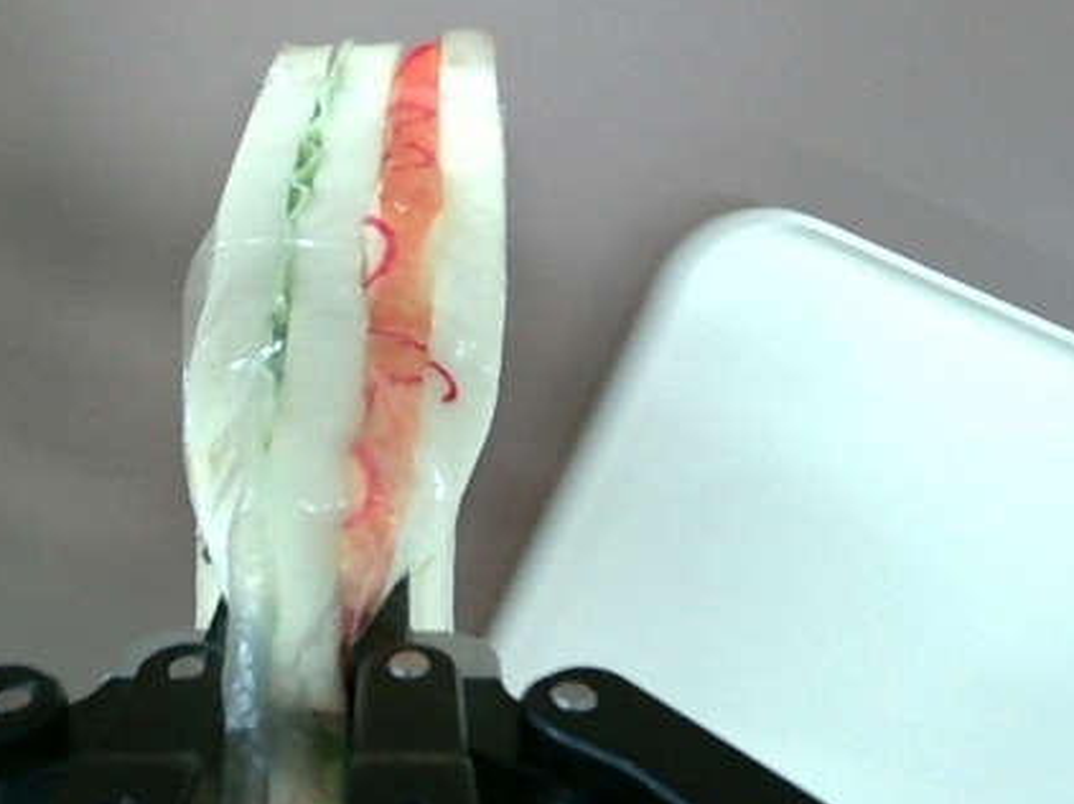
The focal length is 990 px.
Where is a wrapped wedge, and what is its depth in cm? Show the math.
Location: (344, 337)
Edges: (184, 450), (482, 450)
Size in pixels = 482 − 184 = 298 px
Actual size ≈ 4.3 cm
Depth = focal length × actual size ÷ size in pixels = 990 × 4.3 ÷ 298 = 14.3 cm
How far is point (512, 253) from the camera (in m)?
0.308
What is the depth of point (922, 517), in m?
0.322
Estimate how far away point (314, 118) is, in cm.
16.8
